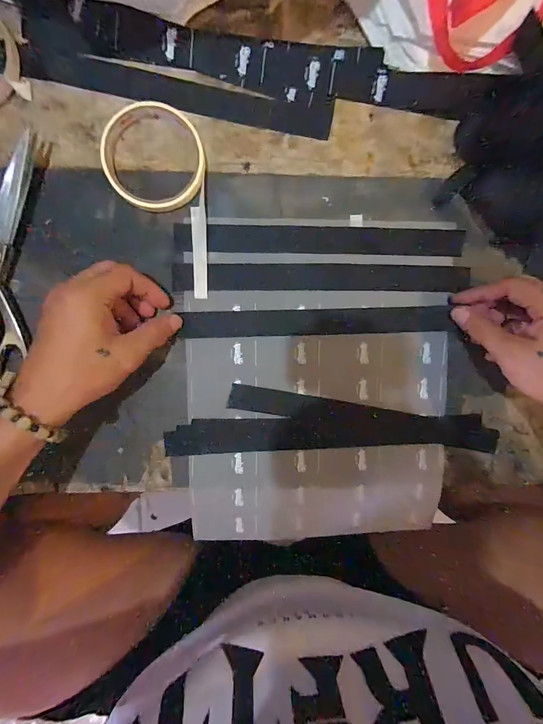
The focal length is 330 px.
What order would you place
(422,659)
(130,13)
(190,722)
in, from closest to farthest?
(190,722), (422,659), (130,13)

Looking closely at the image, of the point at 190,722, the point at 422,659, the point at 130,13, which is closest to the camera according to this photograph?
the point at 190,722

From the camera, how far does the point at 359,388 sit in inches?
12.96

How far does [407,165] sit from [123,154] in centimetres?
26.1

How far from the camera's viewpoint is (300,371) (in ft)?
1.067

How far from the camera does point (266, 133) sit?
0.985 feet

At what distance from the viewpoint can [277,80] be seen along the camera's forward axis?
0.295 metres

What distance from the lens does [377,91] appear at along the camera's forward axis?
300mm

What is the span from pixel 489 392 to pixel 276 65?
0.370 meters

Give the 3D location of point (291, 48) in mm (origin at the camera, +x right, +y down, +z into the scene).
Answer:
(18, -279, 291)

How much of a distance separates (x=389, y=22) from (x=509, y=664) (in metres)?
0.501

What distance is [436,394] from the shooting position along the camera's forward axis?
334 mm

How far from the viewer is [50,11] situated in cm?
27.0

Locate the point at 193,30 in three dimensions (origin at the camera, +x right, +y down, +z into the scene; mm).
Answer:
(-66, -281, 279)

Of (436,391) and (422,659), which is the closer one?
(422,659)

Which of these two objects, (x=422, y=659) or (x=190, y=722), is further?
(x=422, y=659)

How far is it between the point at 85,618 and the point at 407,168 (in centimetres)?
53.8

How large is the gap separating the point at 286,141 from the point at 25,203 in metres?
0.239

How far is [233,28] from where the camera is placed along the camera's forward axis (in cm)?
28.4

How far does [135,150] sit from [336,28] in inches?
8.19

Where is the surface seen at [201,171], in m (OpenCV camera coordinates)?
(-0.062, -0.169, 0.291)

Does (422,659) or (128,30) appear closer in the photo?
(422,659)

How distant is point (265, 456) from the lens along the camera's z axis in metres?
0.326
